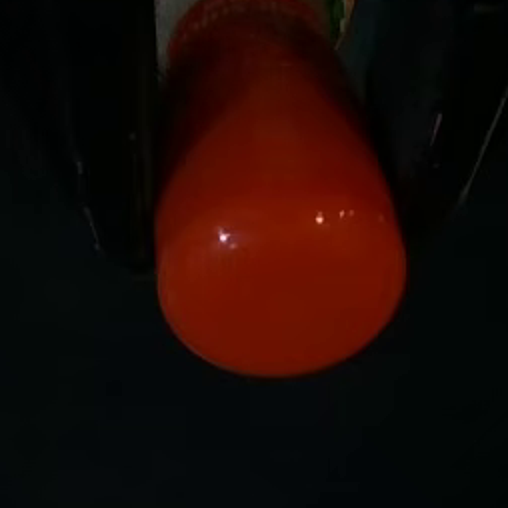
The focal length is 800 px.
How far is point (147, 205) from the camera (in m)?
0.08
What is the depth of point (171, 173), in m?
0.08
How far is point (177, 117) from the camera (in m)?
0.08
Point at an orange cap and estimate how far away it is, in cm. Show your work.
Pixel: (277, 233)
Edge pixels: (163, 195), (389, 195)
Apparent size = 389 − 163 = 226 px
Actual size ≈ 2.1 cm
Distance = focal length × actual size / apparent size = 800 × 2.1 / 226 = 7.4 cm
